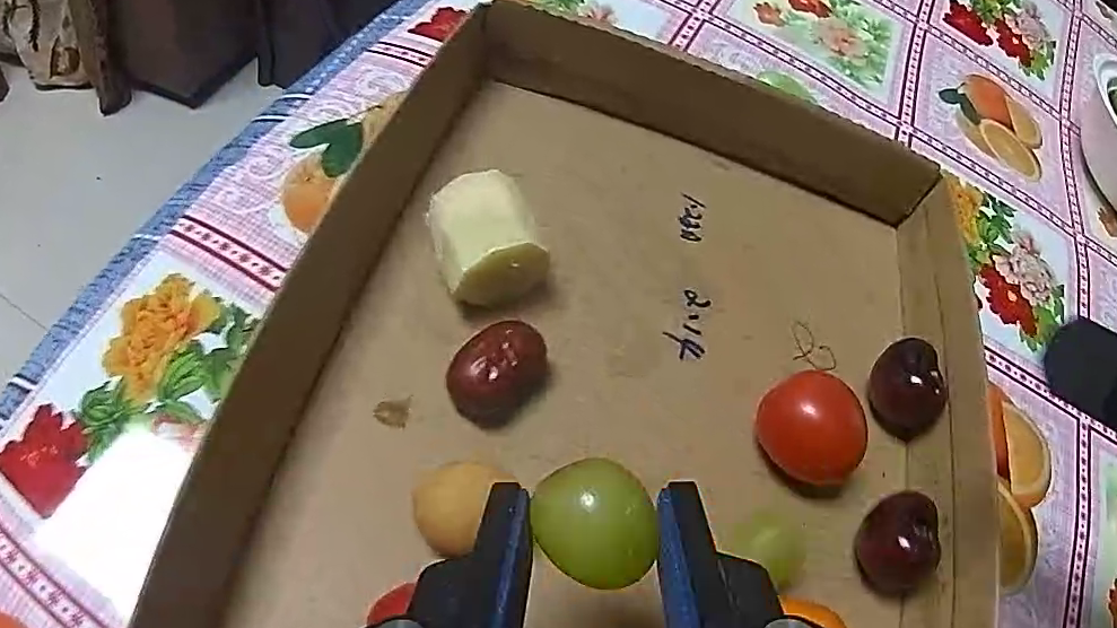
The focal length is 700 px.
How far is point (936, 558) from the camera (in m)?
0.181
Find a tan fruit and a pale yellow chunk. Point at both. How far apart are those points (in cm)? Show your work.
Tan fruit: at (446, 507), depth ≈ 16.0 cm
Pale yellow chunk: at (488, 240), depth ≈ 19.6 cm
Gap across the image ≈ 6.8 cm
Depth gap = 19.6 - 16.0 = 3.6 cm
Distance = sqrt(gap across the image^2 + depth gap^2) = sqrt(6.8^2 + 3.6^2) = 7.7 cm
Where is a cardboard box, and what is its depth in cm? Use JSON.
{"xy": [695, 98], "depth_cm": 26.5}
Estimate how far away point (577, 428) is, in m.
0.201
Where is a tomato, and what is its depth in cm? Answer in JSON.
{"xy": [810, 428], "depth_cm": 18.8}
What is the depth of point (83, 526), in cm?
15.0
